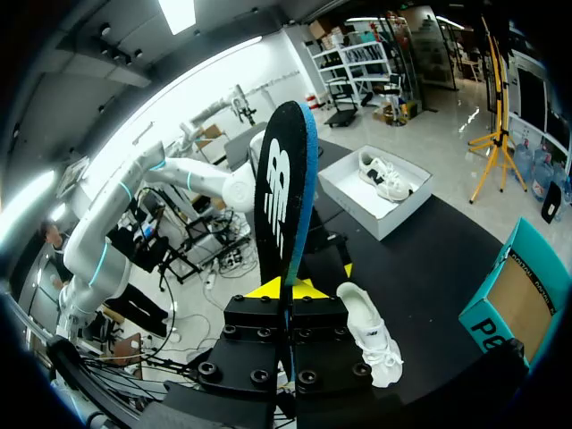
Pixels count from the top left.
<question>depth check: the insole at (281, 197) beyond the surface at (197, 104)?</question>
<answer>no</answer>
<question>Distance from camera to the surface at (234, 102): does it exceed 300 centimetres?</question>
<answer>no</answer>
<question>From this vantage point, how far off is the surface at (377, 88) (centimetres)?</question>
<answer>327.6 centimetres</answer>
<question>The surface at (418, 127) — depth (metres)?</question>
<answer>2.209 metres</answer>
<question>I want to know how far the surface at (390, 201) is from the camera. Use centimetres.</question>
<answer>63.5 centimetres</answer>
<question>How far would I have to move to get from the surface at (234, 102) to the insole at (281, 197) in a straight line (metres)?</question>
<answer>1.546 metres</answer>
